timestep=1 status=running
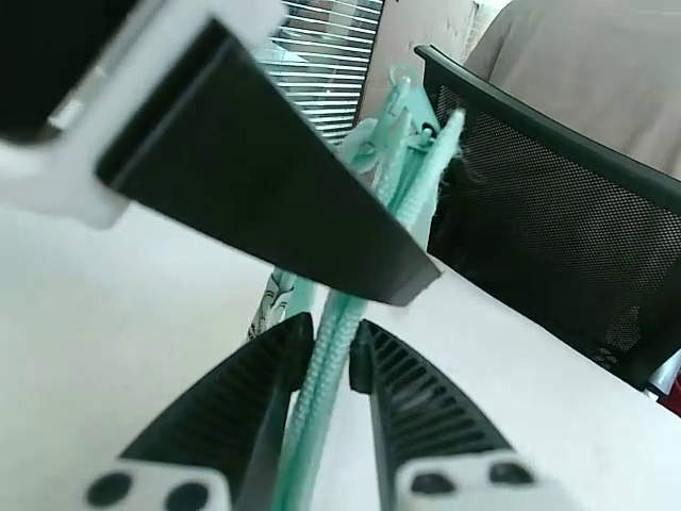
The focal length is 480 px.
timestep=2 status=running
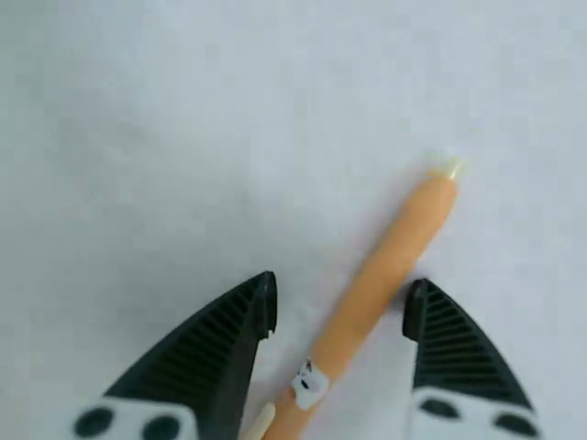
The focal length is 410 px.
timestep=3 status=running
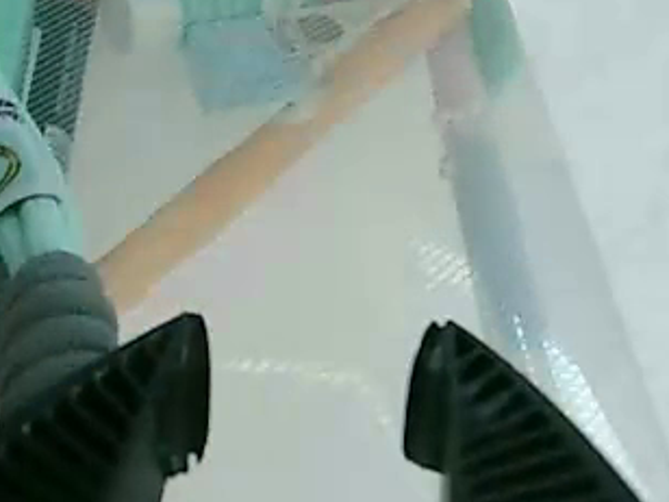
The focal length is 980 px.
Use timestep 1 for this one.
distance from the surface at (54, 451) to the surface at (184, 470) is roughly 22 centimeters
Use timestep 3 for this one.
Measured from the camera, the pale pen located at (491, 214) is 29 centimeters away.
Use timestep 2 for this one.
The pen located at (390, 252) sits 13 centimeters from the camera.
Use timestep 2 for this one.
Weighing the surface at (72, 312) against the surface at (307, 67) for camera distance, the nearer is the surface at (307, 67).
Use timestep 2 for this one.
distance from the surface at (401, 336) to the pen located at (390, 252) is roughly 3 centimeters
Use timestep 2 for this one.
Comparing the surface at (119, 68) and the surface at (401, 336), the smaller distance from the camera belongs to the surface at (119, 68).
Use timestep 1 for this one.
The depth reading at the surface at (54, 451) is 25 centimeters.
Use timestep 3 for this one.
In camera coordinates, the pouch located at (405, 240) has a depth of 30 centimeters.
